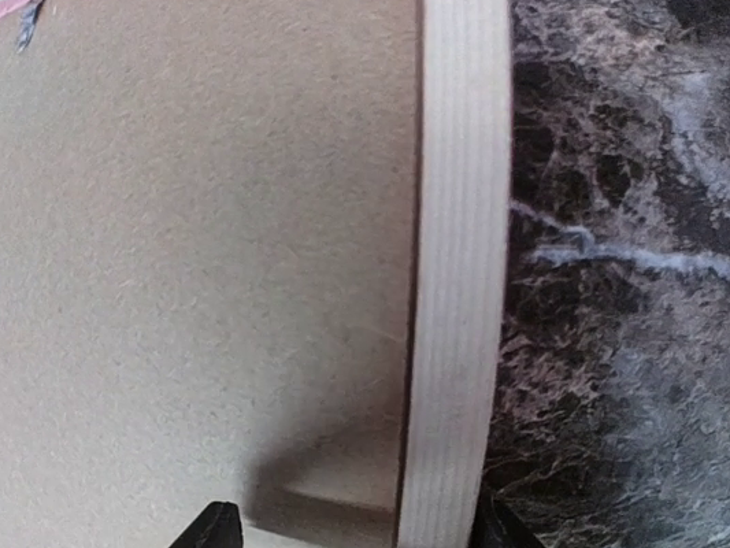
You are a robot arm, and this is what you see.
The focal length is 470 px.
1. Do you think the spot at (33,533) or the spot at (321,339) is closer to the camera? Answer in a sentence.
In the depth comparison of the spot at (33,533) and the spot at (321,339), the closer one is the spot at (321,339).
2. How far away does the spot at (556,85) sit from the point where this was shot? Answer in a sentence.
From the viewpoint of this photo, the spot at (556,85) is 84 mm away.
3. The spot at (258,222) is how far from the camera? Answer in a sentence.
The spot at (258,222) has a depth from the camera of 96 mm.
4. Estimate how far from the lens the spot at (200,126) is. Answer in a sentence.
From the viewpoint of this photo, the spot at (200,126) is 96 mm away.
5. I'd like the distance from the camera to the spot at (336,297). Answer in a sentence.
Relative to the camera, the spot at (336,297) sits at a depth of 94 mm.
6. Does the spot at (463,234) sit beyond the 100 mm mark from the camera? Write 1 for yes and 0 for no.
0
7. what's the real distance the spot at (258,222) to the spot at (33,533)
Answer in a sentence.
The spot at (258,222) and the spot at (33,533) are 152 mm apart.
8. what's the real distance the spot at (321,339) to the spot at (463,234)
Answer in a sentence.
As the crow flies, the spot at (321,339) to the spot at (463,234) is 37 mm.
